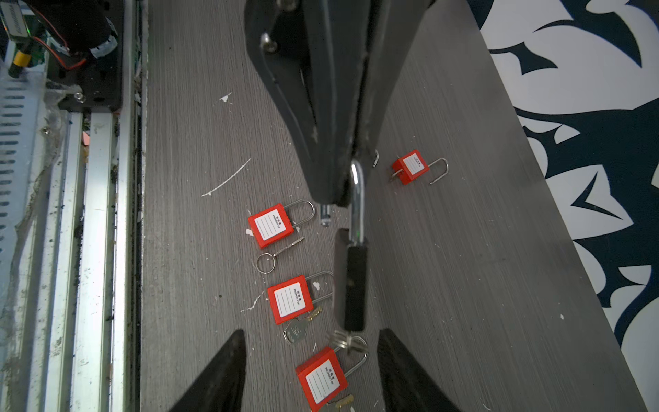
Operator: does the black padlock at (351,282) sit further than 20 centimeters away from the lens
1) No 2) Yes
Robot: 1)
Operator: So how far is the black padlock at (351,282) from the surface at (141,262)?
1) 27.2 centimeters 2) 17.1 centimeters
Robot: 1)
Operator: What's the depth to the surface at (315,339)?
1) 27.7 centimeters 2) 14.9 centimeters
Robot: 1)
